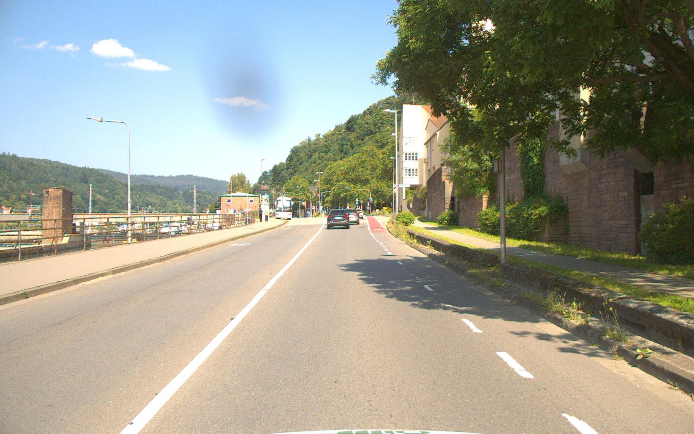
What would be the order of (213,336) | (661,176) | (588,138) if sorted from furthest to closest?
(661,176)
(588,138)
(213,336)

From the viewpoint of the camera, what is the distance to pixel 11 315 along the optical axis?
372 inches

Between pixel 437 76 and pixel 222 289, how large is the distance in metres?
6.17

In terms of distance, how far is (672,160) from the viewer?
15.0 m

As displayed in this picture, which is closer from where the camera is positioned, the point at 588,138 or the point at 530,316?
the point at 530,316

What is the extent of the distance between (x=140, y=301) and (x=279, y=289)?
2.59 m

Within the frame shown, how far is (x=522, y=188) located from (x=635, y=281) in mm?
18411

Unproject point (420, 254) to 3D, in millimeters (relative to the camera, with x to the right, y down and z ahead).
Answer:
(2382, 1358, 20531)

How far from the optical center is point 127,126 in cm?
2612

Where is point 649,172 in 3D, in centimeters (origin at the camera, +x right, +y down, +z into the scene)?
(840, -110, 1652)

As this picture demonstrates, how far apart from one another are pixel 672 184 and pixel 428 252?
8.22m

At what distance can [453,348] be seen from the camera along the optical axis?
21.5 ft

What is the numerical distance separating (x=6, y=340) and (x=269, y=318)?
3.36m

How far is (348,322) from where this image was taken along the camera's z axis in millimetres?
8067

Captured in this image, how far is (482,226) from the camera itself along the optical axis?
32.3 meters

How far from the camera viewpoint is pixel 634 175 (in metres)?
17.0

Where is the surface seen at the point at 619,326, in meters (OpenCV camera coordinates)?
(3.18, 1.28, 6.96)

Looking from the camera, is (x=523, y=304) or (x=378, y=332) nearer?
(x=378, y=332)

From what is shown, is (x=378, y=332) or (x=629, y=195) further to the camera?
(x=629, y=195)

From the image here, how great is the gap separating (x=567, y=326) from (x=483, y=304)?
1780 millimetres

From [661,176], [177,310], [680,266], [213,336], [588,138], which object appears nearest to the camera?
[213,336]

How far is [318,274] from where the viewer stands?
13.9 meters

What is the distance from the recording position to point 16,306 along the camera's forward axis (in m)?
10.5
